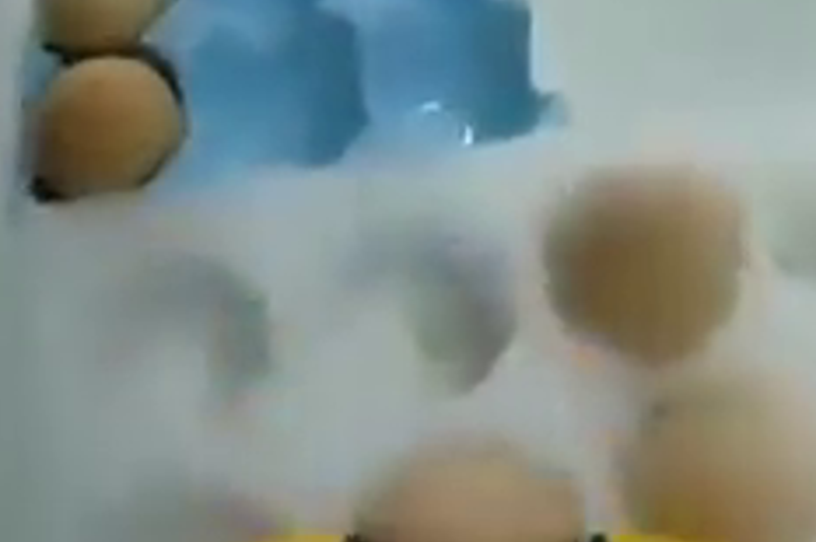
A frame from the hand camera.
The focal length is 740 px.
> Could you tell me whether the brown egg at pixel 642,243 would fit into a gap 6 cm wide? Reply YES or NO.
YES
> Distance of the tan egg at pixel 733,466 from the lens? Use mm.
roughly 123 mm
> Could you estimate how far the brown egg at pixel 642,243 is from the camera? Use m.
roughly 0.144 m
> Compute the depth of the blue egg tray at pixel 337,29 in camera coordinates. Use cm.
roughly 18.6 cm
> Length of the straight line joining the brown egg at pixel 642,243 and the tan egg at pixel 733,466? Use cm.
roughly 4.8 cm
